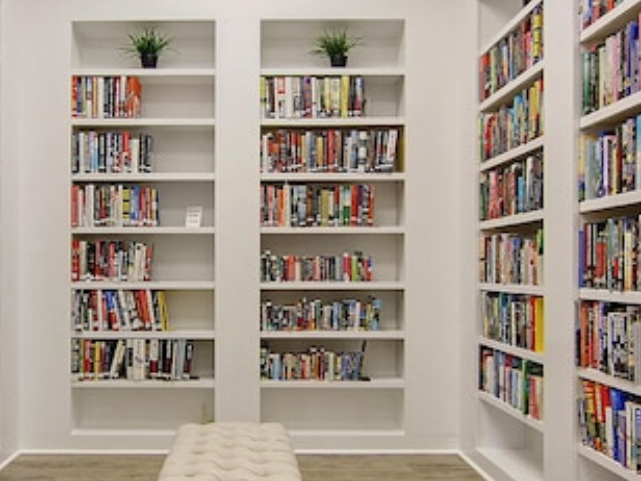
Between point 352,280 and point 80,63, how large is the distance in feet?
7.22

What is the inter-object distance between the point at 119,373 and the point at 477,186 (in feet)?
7.85

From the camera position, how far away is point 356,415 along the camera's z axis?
17.5 feet

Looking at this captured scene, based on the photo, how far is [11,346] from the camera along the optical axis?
15.4 ft

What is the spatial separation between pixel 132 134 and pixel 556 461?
10.4 feet

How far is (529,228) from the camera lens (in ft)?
14.9

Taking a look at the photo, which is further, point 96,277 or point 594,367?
point 96,277

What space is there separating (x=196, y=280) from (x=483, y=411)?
1908 mm

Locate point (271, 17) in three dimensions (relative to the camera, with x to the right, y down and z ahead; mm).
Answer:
(-305, -1331, 5055)

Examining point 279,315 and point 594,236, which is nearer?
point 594,236

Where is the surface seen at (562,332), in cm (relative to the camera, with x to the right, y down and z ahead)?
(99, 38, 350)

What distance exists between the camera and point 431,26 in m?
5.19

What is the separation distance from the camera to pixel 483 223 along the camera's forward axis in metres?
4.77

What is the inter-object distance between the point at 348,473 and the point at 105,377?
5.13ft

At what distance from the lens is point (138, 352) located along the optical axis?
191 inches

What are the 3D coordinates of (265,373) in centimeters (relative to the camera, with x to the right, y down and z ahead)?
(-34, 82, 499)

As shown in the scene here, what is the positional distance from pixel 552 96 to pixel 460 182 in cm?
148

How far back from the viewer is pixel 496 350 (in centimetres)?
463

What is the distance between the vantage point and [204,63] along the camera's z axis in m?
5.32

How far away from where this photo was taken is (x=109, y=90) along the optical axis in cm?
495

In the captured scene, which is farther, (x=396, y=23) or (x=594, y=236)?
(x=396, y=23)
